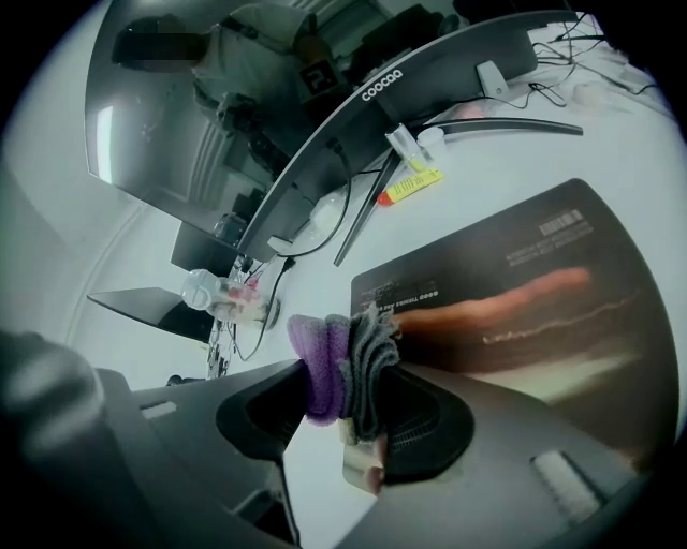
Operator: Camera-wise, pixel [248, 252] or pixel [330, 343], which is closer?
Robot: Pixel [330, 343].
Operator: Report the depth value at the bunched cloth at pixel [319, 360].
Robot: 0.083 m.
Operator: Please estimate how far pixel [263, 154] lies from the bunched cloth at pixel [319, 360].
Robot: 0.208 m.
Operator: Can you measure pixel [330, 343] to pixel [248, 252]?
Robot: 0.452 m.
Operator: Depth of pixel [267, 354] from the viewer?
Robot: 0.281 m.
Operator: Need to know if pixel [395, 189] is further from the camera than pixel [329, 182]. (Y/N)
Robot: N.
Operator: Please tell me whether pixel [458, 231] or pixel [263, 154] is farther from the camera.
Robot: Pixel [263, 154].
